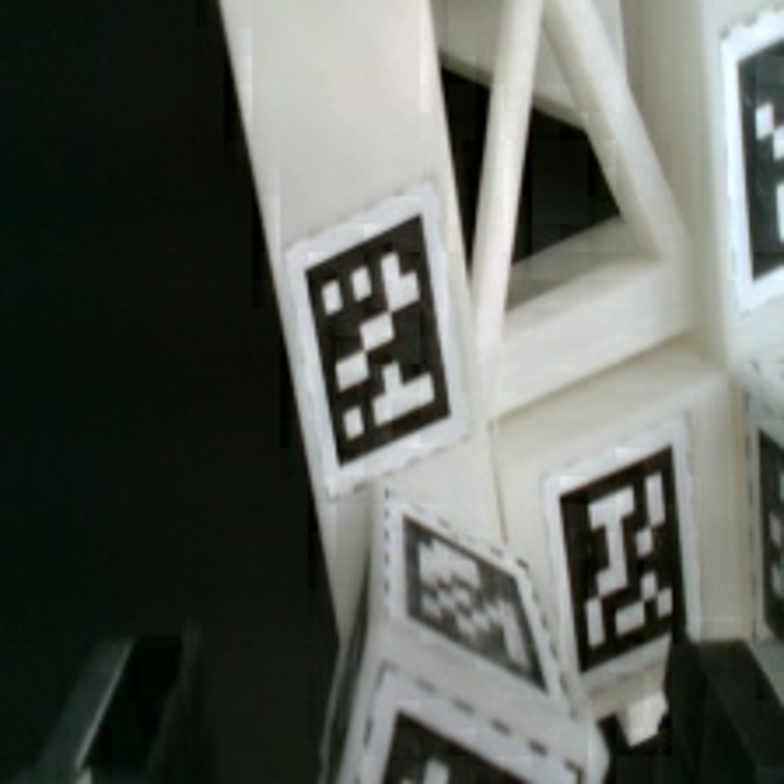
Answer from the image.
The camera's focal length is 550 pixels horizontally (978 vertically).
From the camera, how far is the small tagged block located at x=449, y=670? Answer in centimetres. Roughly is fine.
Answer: Along the camera's viewing axis, the small tagged block located at x=449, y=670 is 7 cm out.
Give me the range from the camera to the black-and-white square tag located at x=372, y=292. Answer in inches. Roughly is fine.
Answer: The estimated depth of the black-and-white square tag located at x=372, y=292 from the camera is 3 in.
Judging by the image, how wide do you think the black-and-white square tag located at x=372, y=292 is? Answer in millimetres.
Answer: The true width of the black-and-white square tag located at x=372, y=292 is 24 mm.
